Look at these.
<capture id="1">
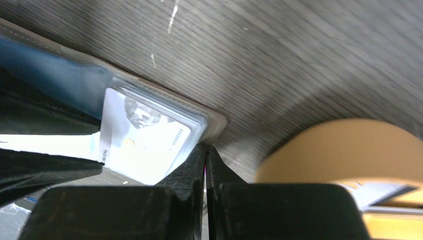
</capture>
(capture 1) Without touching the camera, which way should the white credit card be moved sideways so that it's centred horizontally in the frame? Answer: right
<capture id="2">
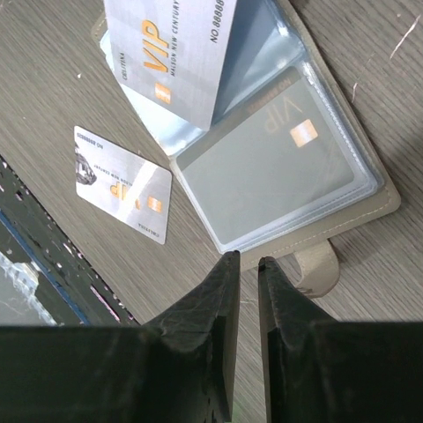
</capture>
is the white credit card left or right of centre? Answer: left
